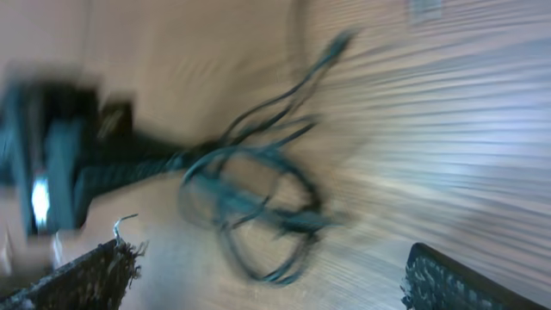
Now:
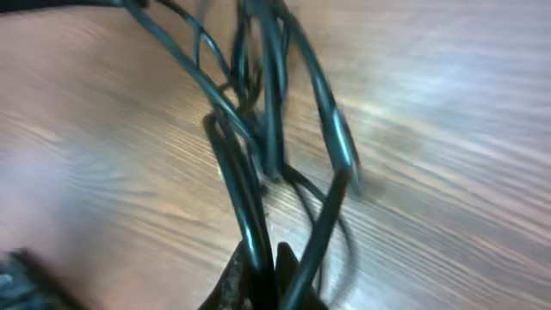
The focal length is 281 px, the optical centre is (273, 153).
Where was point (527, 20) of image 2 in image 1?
[465, 91]
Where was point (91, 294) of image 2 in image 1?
out of view
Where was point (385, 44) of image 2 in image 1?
[362, 127]
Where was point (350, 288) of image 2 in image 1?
out of view
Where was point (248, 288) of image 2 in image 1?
on the gripper
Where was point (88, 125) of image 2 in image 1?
[163, 220]
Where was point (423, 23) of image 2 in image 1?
[386, 107]
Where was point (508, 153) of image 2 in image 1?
[488, 204]
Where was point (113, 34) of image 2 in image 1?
hidden
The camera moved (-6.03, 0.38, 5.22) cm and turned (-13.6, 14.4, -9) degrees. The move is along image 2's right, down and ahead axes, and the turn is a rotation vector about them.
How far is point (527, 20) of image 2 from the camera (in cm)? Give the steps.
In image 1: (465, 91)
Lens distortion: small
Corrected for the turn = (465, 91) rotated by (13.6, -14.4, 9) degrees = (395, 54)
Disparity in x = 395 - 527 = -132 px
Pixels from centre = 395 - 273 = 122 px
Depth = (focal length * move right - pixels from centre * move ahead) / disparity = (281 * (-6.03) - 122 * 5.22) / (-132) = (-1694.43 - 636.84) / (-132) = -2331.27 / (-132) = 17.7 cm
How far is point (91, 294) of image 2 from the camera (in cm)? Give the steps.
In image 1: out of view, so can't triangulate
Depth: about 37.5 cm
